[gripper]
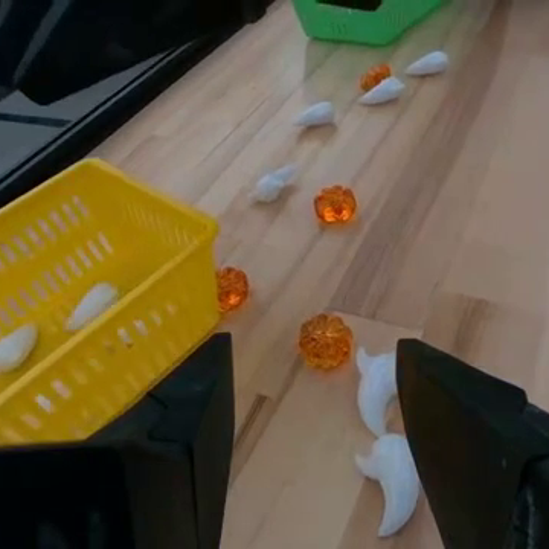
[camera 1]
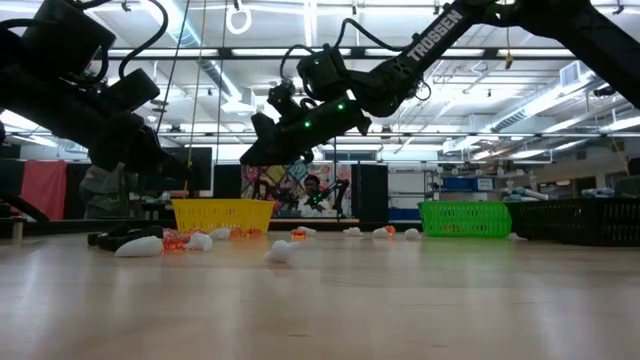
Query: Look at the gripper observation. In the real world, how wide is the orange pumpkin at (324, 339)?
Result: 23 mm or so.
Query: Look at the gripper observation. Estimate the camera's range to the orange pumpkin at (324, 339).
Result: Maybe 205 mm.
